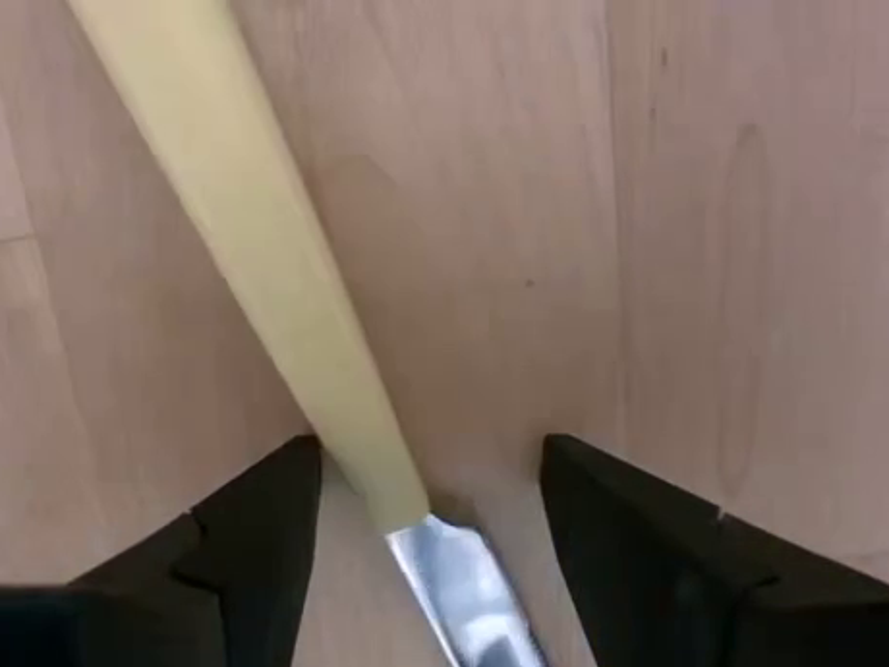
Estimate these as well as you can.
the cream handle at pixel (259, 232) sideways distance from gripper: left by 0.03m
